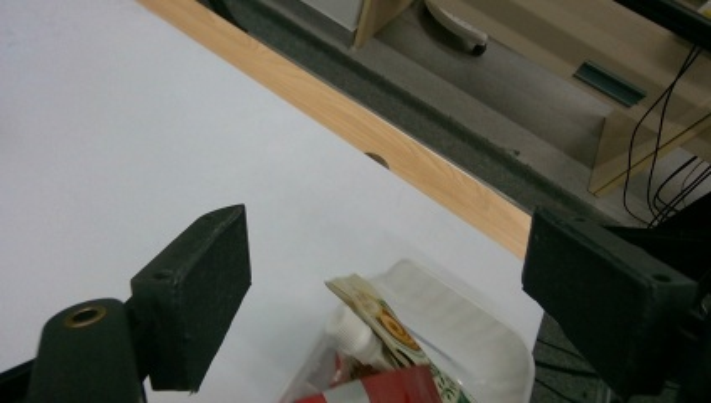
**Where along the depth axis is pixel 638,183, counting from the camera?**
143 centimeters.

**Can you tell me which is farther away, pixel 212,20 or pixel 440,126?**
Pixel 440,126.

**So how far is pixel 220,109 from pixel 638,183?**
163 centimeters.

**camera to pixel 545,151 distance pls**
151 centimeters.

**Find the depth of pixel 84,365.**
5 centimeters.

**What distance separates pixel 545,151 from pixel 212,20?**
140 centimeters.

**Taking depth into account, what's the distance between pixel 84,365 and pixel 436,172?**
48 centimeters.

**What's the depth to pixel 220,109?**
44 centimeters.

